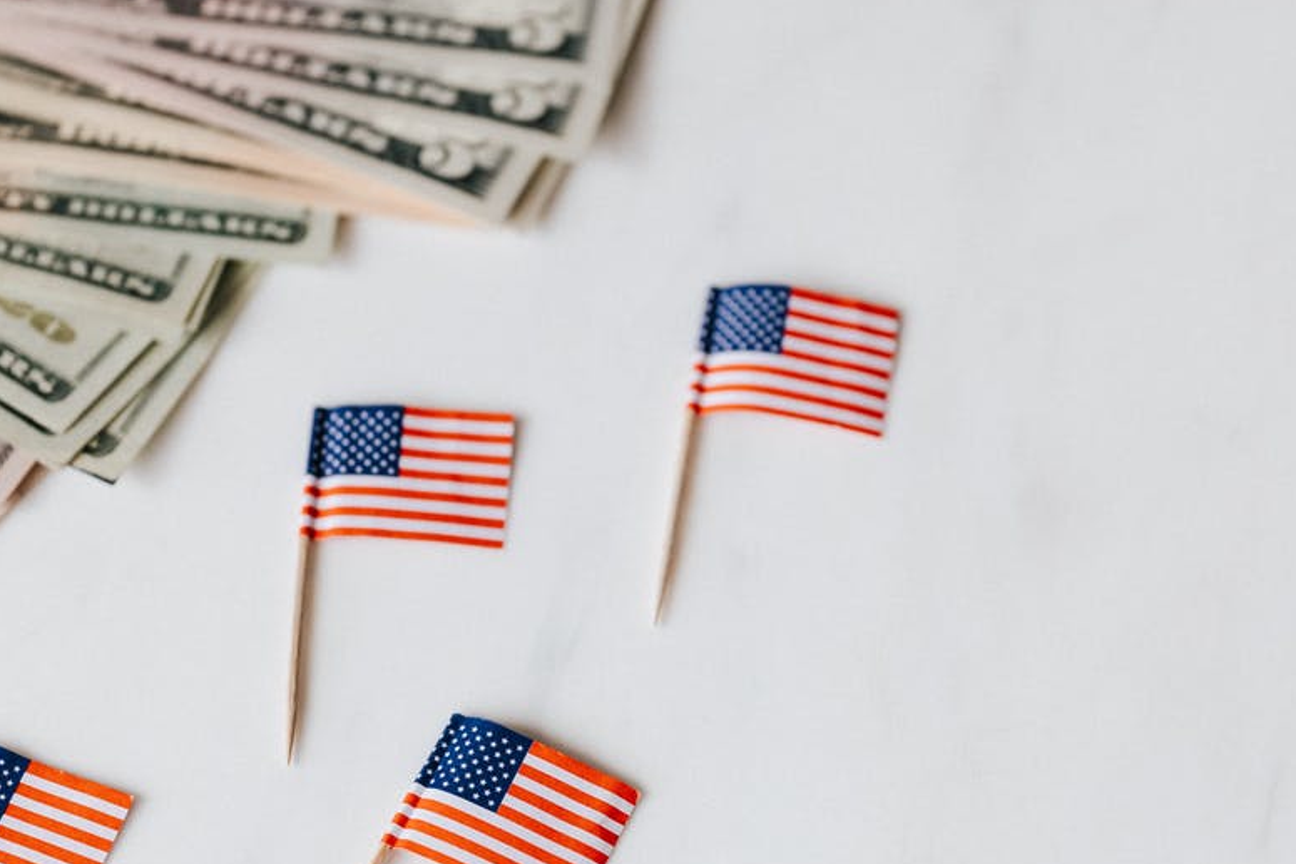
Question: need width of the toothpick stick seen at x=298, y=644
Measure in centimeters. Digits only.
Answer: 0.2

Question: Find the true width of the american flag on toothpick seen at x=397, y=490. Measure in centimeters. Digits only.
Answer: 3.8

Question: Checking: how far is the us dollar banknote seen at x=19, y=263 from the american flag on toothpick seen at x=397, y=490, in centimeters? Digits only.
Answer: 7.7

